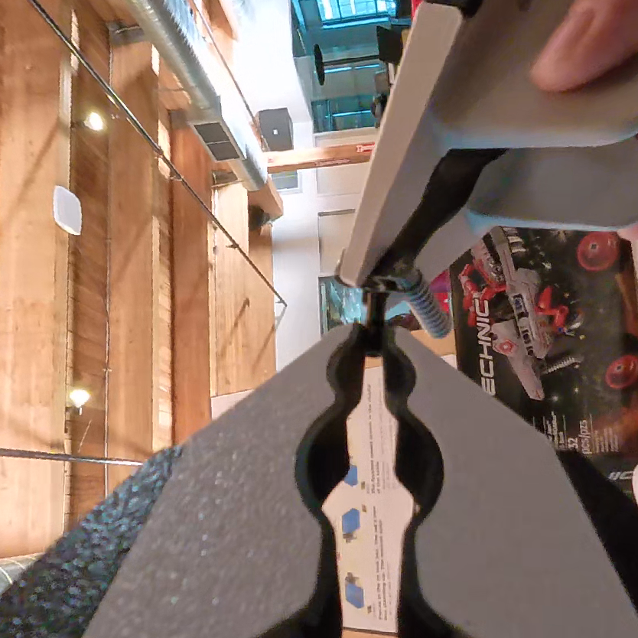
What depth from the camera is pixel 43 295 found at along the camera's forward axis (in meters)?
3.84

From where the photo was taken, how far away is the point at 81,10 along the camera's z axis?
535.1cm

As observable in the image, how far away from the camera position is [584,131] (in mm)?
131

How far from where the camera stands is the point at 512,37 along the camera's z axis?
0.491 ft

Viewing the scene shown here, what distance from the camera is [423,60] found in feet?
0.48

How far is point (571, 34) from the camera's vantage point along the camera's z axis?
5.15 inches

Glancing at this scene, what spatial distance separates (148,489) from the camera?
0.290ft

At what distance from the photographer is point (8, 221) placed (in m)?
4.02

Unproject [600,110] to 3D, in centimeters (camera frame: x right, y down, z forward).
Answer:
(5.9, -4.2, 13.1)

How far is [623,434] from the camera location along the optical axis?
43.9 cm
